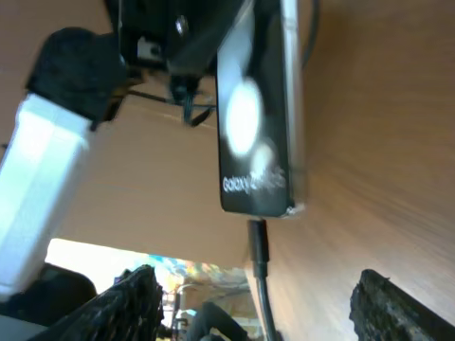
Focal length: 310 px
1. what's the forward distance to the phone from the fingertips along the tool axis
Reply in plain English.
61 mm or so.
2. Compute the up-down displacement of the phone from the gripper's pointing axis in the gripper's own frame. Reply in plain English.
Estimate: 46 mm up.
